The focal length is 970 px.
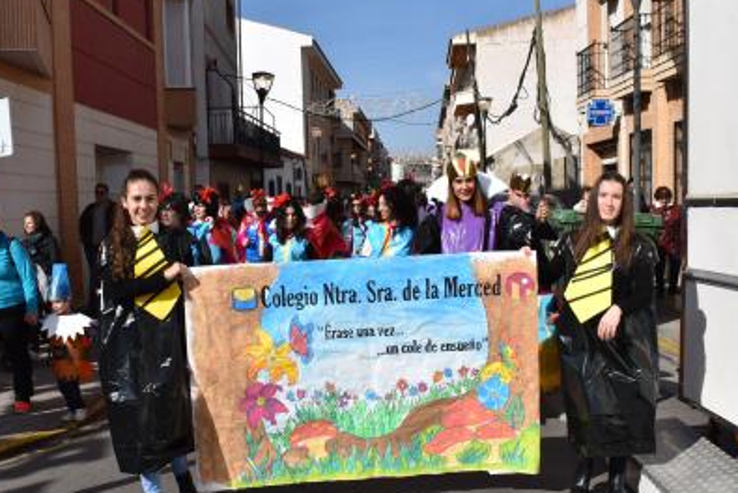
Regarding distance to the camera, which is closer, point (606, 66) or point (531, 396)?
point (531, 396)

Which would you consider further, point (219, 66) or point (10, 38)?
point (219, 66)

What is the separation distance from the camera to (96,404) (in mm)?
8201

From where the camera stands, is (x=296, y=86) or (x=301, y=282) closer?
(x=301, y=282)

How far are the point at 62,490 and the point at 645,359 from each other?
353 cm

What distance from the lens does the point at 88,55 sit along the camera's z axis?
16709 millimetres

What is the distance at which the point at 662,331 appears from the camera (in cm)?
1131

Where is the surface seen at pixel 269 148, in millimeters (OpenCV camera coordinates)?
(-3946, -3894, 38824)

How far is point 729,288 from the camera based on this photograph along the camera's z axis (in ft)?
17.3

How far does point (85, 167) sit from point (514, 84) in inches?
1426

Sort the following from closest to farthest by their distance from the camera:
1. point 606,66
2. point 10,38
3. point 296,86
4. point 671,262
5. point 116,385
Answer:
1. point 116,385
2. point 10,38
3. point 671,262
4. point 606,66
5. point 296,86

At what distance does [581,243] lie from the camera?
5085 mm

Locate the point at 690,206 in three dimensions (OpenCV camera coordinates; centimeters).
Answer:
(193, -24, 588)

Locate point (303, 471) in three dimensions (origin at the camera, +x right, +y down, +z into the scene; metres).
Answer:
(-0.35, 1.20, 5.12)

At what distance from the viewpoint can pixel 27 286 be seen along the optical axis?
7.62 m

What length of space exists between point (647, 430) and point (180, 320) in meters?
2.47

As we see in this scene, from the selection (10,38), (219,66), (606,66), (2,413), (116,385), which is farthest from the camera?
(219,66)

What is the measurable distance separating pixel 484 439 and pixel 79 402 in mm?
3911

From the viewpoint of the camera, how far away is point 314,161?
62.7 metres

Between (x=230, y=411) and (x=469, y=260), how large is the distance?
149 cm

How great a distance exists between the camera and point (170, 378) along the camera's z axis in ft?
16.0

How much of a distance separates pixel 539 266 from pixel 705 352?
1207mm

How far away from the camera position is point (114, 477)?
6082 millimetres
